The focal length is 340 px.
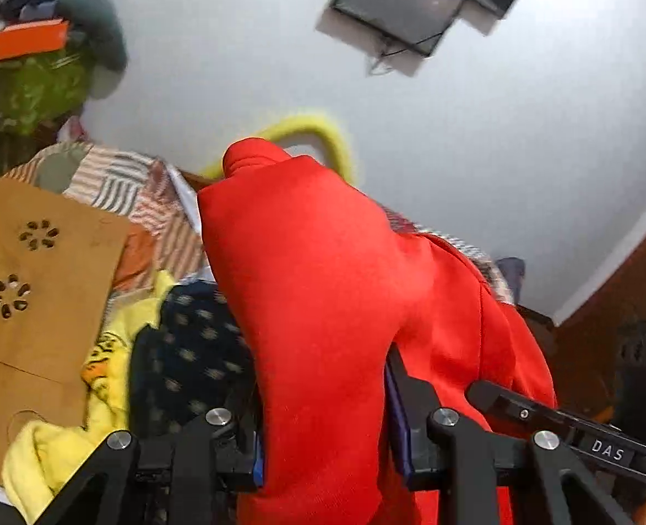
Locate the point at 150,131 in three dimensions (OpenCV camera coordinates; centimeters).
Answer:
(-73.5, -55.4, 123.1)

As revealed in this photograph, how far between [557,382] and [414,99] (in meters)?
2.004

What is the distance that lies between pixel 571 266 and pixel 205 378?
2.262 m

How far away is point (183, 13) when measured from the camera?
921mm

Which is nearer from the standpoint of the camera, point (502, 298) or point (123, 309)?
point (123, 309)

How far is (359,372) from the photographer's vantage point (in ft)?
0.303

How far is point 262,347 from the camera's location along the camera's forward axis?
0.090 metres

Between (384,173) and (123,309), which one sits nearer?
(123,309)

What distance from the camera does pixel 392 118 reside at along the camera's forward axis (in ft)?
4.040

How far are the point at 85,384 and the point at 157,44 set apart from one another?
48.51 inches

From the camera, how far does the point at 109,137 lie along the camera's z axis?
121.9 cm

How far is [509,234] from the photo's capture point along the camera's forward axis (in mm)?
1593

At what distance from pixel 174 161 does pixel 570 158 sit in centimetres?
184.7

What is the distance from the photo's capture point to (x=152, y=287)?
572 millimetres

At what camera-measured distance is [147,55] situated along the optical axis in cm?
101.2

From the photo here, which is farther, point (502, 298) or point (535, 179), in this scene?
point (535, 179)

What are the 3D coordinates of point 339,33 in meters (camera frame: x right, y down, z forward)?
(0.053, -0.819, 1.013)
